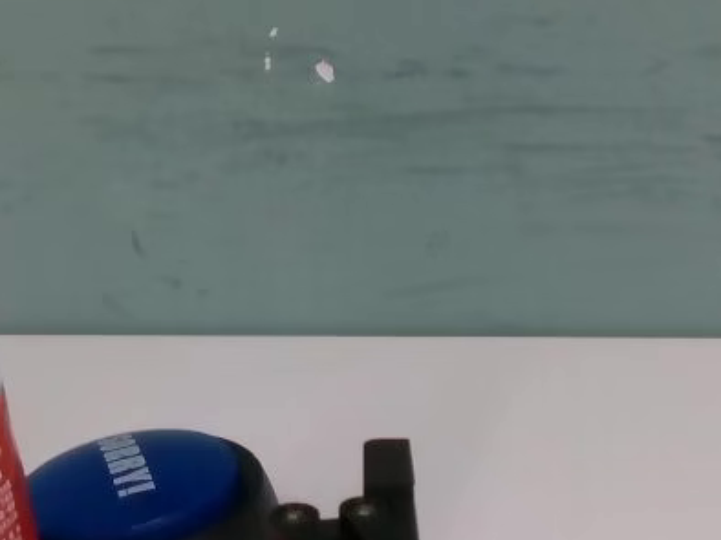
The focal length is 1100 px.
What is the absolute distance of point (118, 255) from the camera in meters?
0.547

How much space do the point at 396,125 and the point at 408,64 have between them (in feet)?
0.088

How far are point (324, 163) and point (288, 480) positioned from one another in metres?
0.165

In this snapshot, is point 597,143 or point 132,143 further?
point 132,143

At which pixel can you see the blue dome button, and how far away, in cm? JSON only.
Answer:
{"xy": [139, 522], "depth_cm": 29.7}

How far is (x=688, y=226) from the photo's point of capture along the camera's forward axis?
18.50 inches

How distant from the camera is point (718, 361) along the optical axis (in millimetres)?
458

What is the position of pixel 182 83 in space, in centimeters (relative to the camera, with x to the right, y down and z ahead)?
(-8.2, -8.5, 50.9)

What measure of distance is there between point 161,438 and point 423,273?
196 mm

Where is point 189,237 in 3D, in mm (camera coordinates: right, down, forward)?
(-83, -16, 534)

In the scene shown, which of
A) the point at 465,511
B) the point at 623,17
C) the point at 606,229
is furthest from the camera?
the point at 606,229

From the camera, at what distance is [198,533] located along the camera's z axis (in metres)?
0.301

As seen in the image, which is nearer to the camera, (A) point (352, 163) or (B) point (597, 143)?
(B) point (597, 143)

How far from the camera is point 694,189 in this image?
1.524 feet

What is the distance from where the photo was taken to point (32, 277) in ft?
1.854

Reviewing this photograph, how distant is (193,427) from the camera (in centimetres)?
44.6

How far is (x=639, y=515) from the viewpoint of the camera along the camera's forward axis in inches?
13.78

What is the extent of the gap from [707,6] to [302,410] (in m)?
0.226
